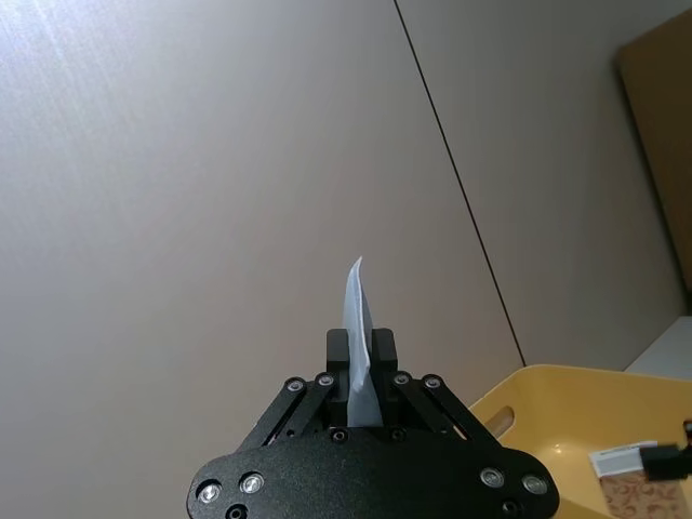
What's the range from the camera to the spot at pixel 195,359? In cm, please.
39.5 centimetres
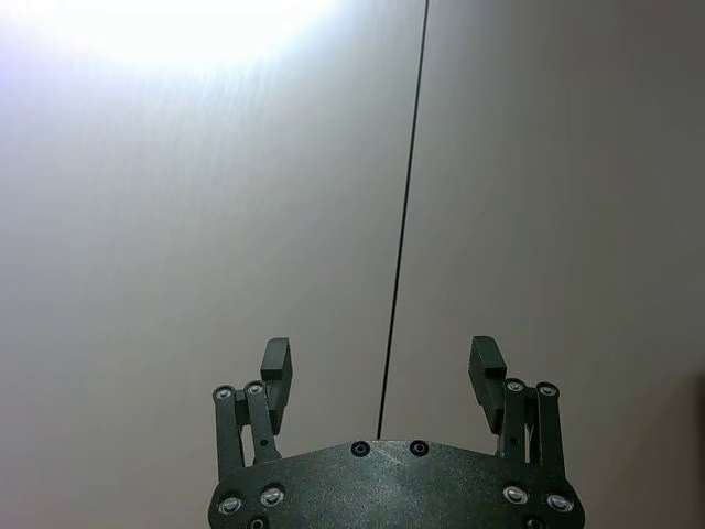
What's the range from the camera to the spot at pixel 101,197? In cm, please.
42.4 centimetres
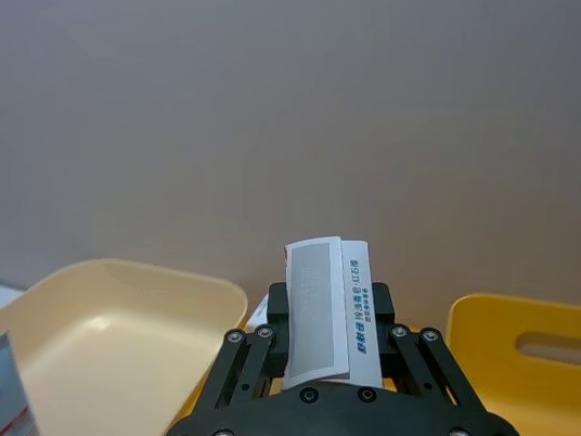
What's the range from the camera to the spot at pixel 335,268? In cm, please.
16.2 centimetres
